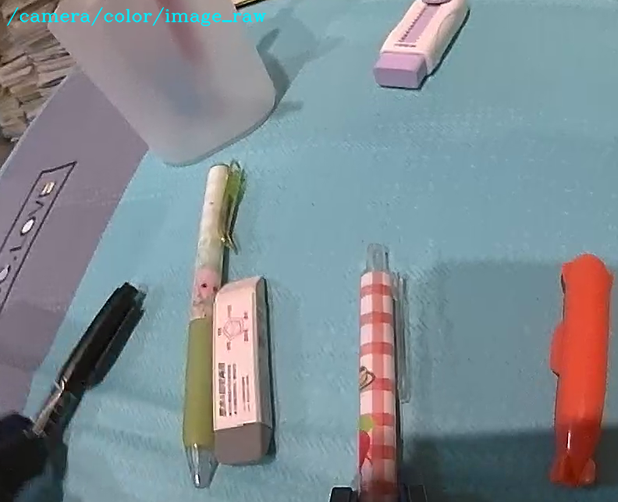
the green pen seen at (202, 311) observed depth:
0.158 m
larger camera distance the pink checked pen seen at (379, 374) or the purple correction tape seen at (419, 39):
the purple correction tape
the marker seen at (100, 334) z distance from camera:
0.171 m
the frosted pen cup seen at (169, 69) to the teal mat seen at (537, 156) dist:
0.143 m
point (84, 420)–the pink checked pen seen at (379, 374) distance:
0.116 m
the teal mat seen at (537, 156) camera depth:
0.160 m
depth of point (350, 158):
0.187 m
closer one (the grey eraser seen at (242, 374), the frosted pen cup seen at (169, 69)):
the grey eraser
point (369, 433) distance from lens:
0.117 m
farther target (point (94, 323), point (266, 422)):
point (94, 323)
